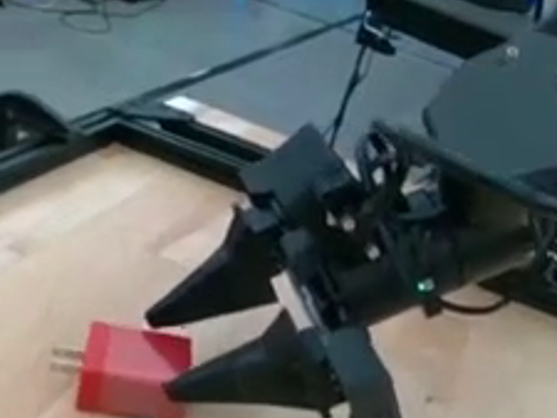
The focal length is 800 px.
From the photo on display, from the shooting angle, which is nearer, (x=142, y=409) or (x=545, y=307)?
(x=142, y=409)

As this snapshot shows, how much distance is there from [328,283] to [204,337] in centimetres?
13.1

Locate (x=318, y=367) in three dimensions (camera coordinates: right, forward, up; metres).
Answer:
(0.018, 0.364, -0.073)

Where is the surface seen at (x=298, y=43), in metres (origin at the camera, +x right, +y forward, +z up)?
(0.116, 4.774, 0.942)

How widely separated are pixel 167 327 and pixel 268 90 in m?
3.384

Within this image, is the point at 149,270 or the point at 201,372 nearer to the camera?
the point at 201,372

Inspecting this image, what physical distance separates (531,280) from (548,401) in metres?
0.152

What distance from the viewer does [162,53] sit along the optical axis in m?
4.059

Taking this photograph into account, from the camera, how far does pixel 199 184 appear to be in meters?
0.687

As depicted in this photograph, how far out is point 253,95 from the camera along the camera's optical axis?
363.0cm

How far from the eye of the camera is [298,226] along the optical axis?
389 millimetres

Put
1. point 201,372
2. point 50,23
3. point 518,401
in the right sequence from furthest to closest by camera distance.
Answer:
1. point 50,23
2. point 518,401
3. point 201,372

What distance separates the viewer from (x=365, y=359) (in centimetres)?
34.0

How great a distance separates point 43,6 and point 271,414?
4190 mm

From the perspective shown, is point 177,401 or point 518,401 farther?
point 518,401

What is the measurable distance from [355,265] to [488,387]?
192 millimetres

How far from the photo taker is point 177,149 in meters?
0.711

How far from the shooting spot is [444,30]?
1.071 metres

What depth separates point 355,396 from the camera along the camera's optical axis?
33.5 cm

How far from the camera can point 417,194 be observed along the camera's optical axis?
1.215 ft

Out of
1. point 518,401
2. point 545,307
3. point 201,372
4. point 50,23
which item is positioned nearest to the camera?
point 201,372

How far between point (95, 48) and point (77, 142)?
3.335m

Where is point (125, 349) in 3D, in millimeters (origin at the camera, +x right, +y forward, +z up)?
(-79, 409, -73)
